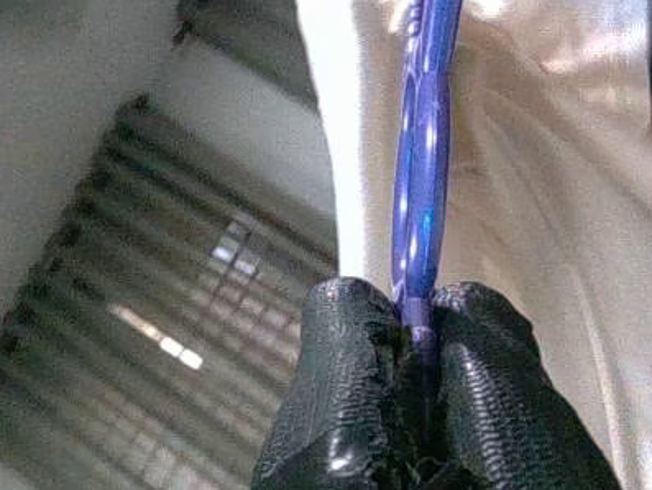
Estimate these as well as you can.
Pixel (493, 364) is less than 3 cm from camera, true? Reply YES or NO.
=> NO
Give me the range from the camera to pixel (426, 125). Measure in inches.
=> 4.0 in
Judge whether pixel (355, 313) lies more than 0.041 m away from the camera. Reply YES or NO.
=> YES
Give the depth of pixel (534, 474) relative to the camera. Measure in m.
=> 0.060 m
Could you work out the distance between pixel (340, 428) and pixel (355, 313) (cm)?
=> 2.0 cm
